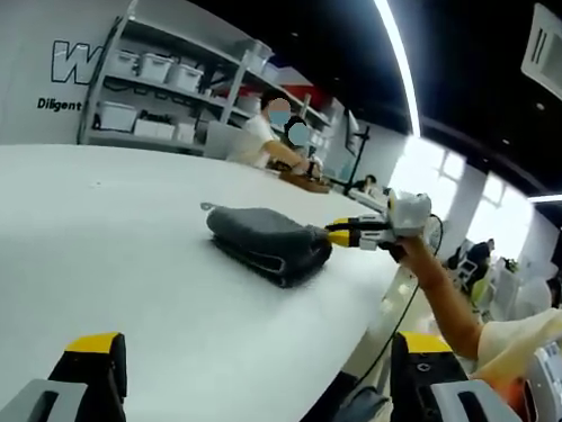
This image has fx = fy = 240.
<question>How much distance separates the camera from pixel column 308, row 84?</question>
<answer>467.0cm</answer>
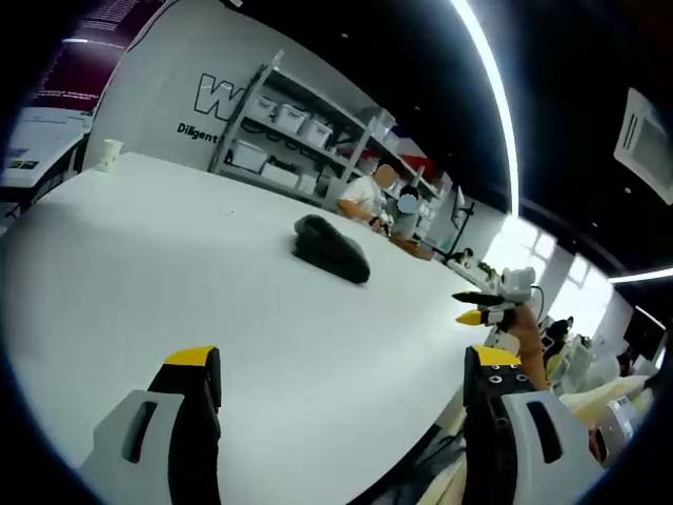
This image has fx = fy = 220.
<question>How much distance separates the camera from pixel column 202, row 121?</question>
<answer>185.7cm</answer>
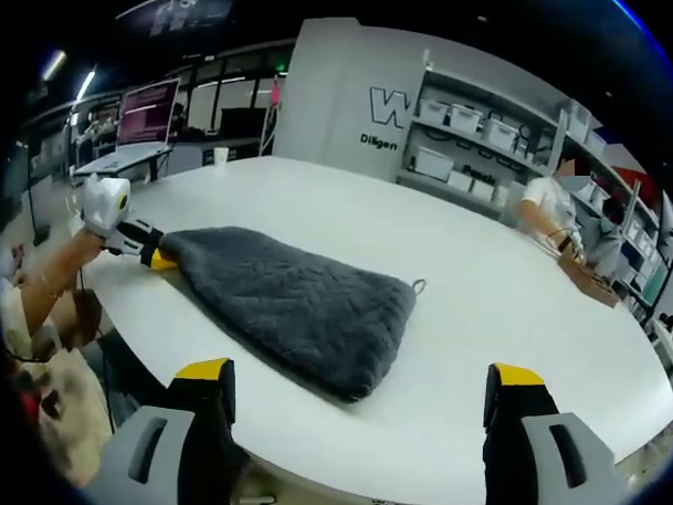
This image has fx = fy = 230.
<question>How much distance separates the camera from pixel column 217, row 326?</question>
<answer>23.7cm</answer>
